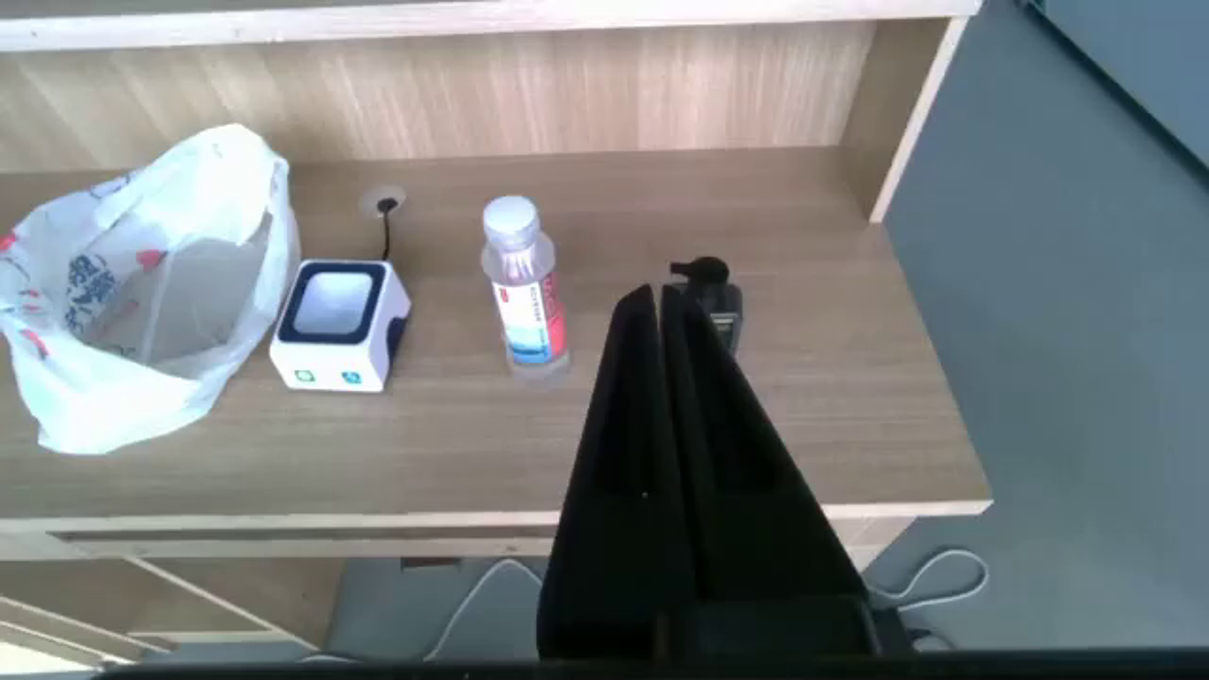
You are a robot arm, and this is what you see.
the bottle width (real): 4.8 centimeters.
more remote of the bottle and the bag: The bag.
